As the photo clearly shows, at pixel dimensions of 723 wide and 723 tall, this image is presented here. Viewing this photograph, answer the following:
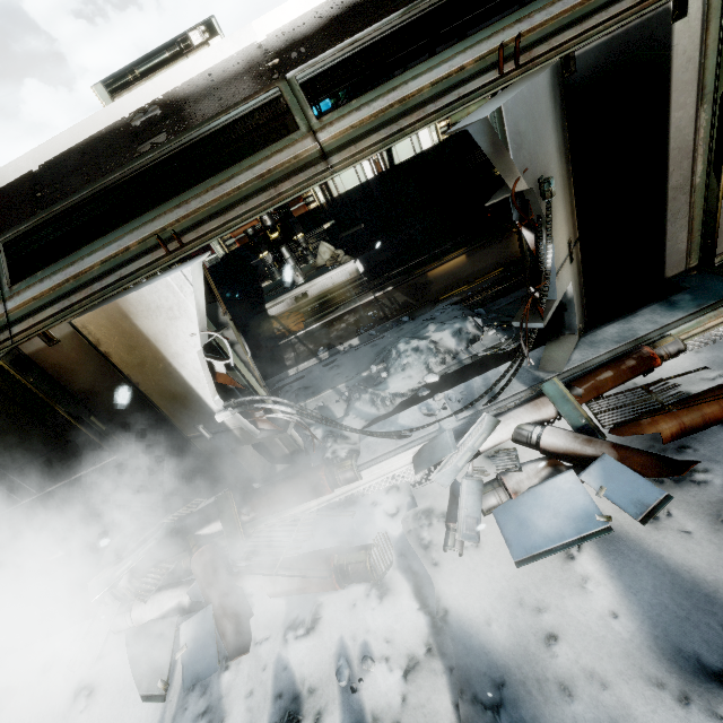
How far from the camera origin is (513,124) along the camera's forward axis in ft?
8.30

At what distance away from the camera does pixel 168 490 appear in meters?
4.71

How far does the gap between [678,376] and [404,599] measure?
129 inches

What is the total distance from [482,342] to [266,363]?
204 inches

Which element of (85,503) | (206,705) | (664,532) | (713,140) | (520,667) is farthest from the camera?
(85,503)

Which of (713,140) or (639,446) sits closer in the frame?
(639,446)

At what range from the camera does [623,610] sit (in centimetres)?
258

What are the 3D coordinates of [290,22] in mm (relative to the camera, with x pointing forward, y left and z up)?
(4707, 919, 4420)

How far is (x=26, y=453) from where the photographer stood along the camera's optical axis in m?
3.95

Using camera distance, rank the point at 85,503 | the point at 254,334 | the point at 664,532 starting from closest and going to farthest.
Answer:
1. the point at 664,532
2. the point at 85,503
3. the point at 254,334

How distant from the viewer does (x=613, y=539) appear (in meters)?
2.92

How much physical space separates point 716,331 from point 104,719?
7183 millimetres

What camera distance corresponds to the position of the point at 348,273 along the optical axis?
10086 millimetres

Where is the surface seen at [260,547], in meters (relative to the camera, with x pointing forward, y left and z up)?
(4.09, 1.14, -2.10)

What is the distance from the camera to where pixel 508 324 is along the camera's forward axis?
4930 millimetres

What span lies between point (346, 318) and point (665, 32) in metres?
6.37

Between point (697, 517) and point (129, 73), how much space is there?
10.4m

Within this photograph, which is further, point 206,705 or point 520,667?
point 206,705

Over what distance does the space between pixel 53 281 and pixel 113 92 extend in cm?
568

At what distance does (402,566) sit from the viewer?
338cm

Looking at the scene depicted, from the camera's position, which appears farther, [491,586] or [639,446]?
[639,446]

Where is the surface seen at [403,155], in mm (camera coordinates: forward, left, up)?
(10664, -1250, 6082)

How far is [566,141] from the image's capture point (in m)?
3.28
